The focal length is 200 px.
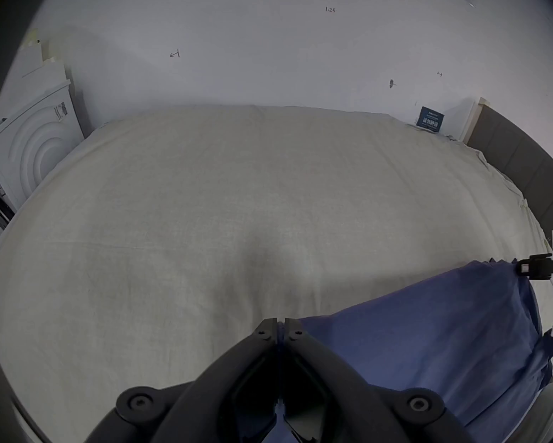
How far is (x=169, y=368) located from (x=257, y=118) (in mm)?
674

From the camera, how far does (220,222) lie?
290 mm

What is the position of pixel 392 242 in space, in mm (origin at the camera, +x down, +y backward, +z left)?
(32, -281, -181)

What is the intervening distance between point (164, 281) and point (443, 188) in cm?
62.8

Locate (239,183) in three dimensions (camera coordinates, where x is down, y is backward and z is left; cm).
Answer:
(-6.8, -35.3, 6.6)

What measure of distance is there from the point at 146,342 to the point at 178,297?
70mm

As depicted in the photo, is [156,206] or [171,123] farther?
[171,123]

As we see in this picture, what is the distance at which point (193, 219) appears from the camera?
11.52 inches

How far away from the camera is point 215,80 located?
28.75 inches

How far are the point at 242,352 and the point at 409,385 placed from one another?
0.211 metres

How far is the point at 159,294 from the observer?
0.210 metres

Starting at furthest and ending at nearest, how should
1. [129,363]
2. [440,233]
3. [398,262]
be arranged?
[440,233]
[398,262]
[129,363]

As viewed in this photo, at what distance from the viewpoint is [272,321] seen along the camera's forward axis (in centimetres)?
10.2

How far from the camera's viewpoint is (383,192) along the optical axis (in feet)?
1.195

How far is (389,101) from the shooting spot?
2.539 feet

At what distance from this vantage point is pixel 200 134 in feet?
1.673

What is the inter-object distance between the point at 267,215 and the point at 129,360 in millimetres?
273

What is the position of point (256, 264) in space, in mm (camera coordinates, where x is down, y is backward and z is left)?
(53, -248, 25)

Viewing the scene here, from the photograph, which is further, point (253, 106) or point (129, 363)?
point (253, 106)

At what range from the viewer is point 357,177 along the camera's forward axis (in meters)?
0.390

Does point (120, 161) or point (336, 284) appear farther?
point (120, 161)

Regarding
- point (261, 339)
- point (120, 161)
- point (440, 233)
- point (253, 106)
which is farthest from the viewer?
point (253, 106)

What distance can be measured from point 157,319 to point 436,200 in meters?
0.559
